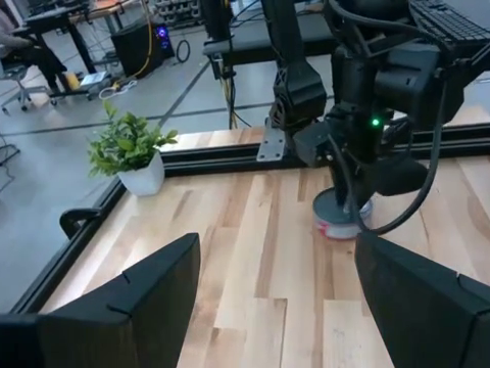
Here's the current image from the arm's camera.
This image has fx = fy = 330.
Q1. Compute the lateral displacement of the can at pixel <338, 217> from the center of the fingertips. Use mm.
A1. right by 114 mm

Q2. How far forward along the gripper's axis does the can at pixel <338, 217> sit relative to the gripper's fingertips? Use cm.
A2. 33.1 cm

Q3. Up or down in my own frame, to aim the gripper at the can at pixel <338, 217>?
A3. down

